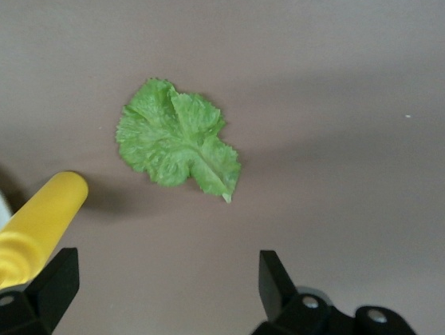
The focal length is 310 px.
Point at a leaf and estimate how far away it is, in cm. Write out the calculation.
Location: (174, 146)
Endpoints: (120, 117), (238, 158)
Apparent size = sqrt((238 - 120)^2 + (158 - 117)^2) = 125 px
Real size: about 14.3 cm
Depth = focal length * real size / apparent size = 310 * 14.3 / 125 = 35.5 cm
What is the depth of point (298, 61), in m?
0.340
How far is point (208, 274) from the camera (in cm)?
41.4
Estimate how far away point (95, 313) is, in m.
0.428
